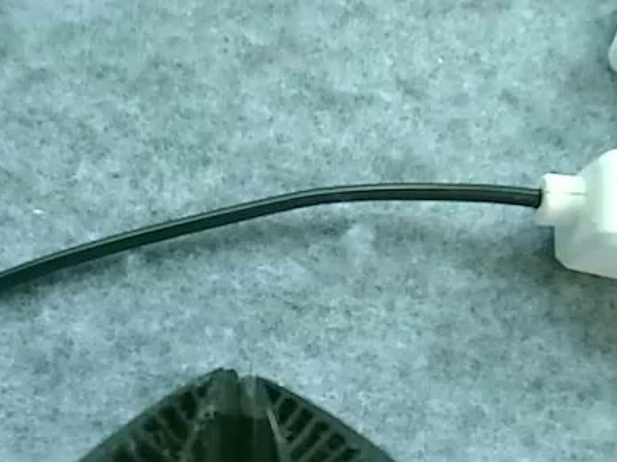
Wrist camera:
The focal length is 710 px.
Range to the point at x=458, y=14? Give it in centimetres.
Its depth is about 16.5 cm.
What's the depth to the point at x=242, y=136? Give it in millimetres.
About 154 mm from the camera.
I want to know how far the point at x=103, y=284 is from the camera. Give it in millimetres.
It's 145 mm away.
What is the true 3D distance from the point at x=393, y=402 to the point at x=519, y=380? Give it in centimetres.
Estimated: 2.7 cm.
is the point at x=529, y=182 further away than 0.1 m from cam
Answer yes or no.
Yes.
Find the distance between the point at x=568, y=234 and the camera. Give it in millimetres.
Around 136 mm.
